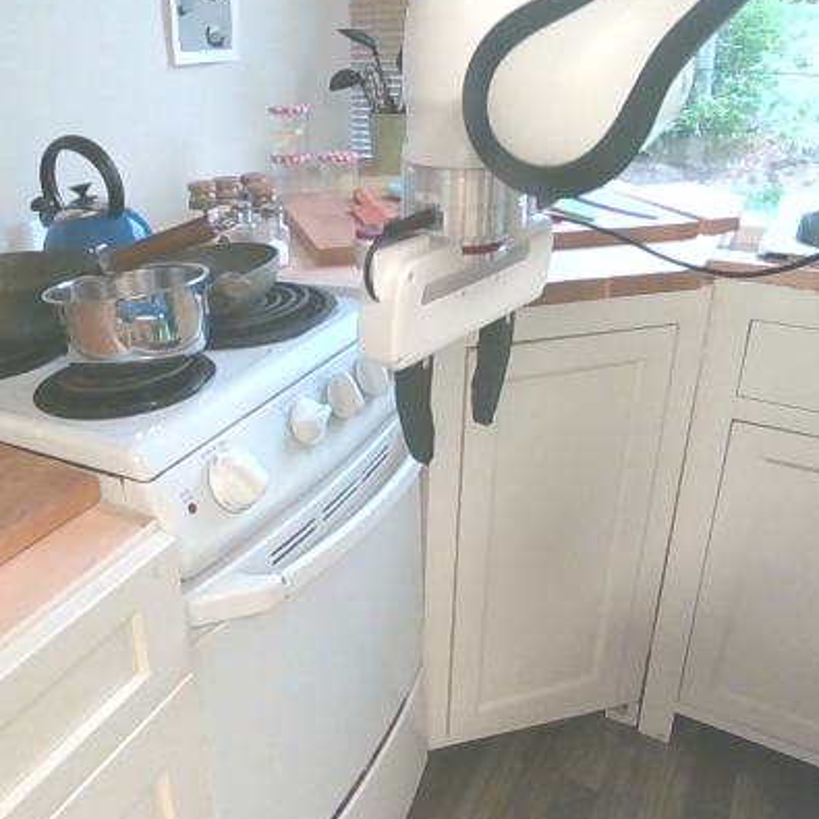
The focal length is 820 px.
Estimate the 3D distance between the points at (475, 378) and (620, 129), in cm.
31.3
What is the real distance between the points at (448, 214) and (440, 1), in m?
0.14
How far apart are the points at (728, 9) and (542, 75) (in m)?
0.09
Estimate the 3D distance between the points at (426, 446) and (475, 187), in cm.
20.8
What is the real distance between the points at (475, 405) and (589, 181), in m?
0.31
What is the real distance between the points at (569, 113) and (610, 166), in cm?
3.7
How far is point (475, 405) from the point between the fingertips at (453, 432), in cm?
4.1
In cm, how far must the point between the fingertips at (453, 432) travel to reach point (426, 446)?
5.2
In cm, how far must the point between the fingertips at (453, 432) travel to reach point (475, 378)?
5.3
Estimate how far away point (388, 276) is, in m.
0.56
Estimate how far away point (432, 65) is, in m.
0.53
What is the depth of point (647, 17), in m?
0.40
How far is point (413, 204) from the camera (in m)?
0.58
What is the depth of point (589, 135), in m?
0.42
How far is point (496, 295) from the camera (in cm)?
64.1
